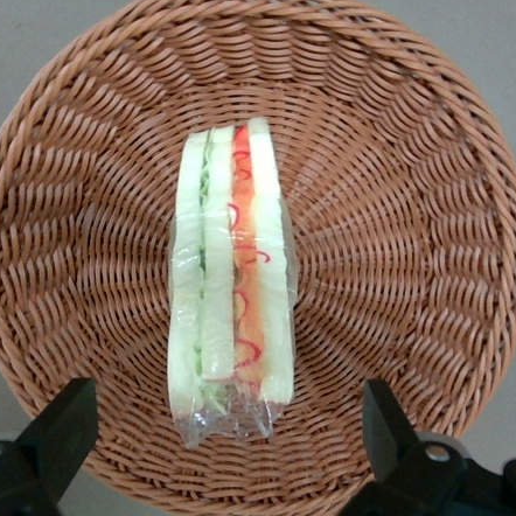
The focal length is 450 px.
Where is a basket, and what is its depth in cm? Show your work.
Pixel: (416, 166)
Edge pixels: (13, 393), (484, 103)
Size in the image = sqrt((484 - 13)**2 + (393 - 103)**2) = 553 px
Real size ~ 29.0 cm
Distance = focal length * real size / size in the image = 450 * 29.0 / 553 = 23.6 cm
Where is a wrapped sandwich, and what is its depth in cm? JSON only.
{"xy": [231, 288], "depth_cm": 18.4}
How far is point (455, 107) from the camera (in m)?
0.21
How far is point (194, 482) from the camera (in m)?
0.27
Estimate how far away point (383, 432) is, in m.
0.12
